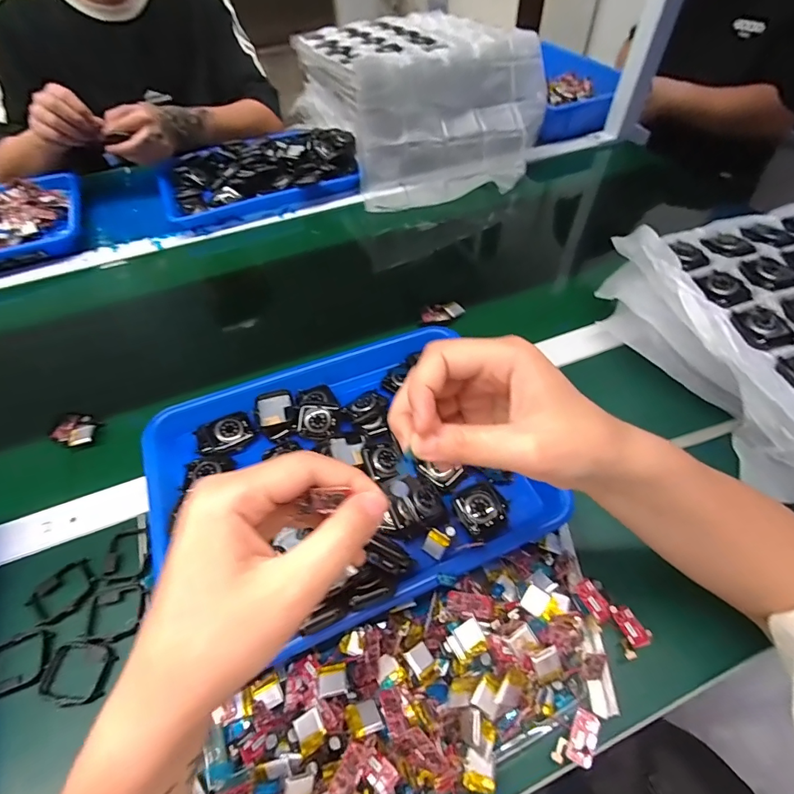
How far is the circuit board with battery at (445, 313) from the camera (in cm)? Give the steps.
Edge pixels: (420, 317), (465, 310)
Real span ≈ 5.6 cm
Span in the image = √((465 − 420)² + (317 − 310)²) = 46 px
Focal length ≈ 430 px
Distance from the camera = focal length × real span ÷ span in the image = 430 × 5.6 ÷ 46 = 52.3 cm
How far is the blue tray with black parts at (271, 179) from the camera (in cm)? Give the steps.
Edge pixels: (161, 199), (356, 156)
Real span ≈ 34.0 cm
Span in the image = √((356 − 161)² + (199 − 156)²) = 200 px
Distance from the camera = focal length × real span ÷ span in the image = 430 × 34.0 ÷ 200 = 73.1 cm
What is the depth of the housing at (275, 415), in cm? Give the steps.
Edge pixels: (275, 391), (275, 440)
Real span ≈ 4.8 cm
Span in the image = 440 − 391 = 49 px
Distance from the camera = focal length × real span ÷ span in the image = 430 × 4.8 ÷ 49 = 42.1 cm
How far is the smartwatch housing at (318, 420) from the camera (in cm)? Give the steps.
Edge pixels: (297, 422), (338, 422)
Real span ≈ 3.8 cm
Span in the image = 338 − 297 = 41 px
Distance from the camera = focal length × real span ÷ span in the image = 430 × 3.8 ÷ 41 = 39.9 cm
